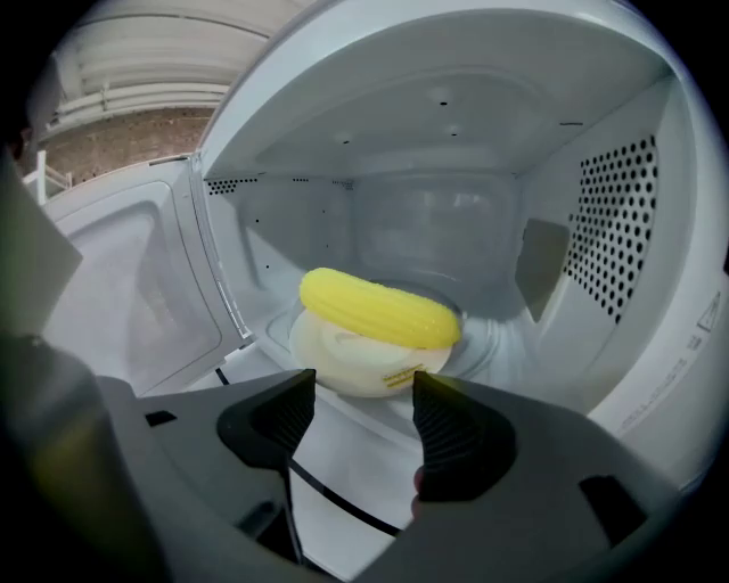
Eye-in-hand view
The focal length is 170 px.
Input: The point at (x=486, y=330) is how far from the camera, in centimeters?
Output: 18.2 cm
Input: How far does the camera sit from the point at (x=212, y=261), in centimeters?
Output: 15.0 cm
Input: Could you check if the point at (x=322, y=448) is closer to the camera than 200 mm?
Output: Yes
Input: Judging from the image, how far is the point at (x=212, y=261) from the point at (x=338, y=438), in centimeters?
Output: 21.9 cm
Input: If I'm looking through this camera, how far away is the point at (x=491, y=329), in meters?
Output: 0.182 m
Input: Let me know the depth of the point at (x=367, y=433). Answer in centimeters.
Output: 12.8 cm
